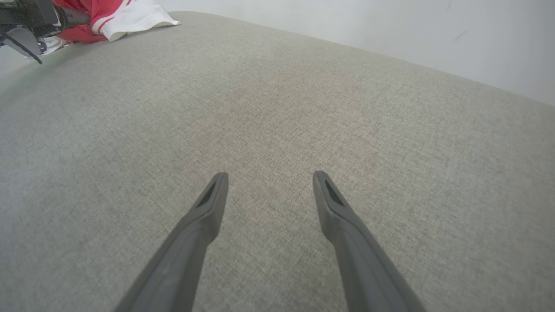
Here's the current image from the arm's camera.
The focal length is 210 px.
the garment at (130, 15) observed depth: 32.3 centimeters
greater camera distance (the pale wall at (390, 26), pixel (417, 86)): the pale wall at (390, 26)
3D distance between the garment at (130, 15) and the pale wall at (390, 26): 43.7 centimeters
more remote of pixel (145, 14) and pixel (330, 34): pixel (330, 34)
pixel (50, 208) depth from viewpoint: 13.4 centimeters
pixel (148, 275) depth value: 6.1 centimeters
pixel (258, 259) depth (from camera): 10.2 centimeters
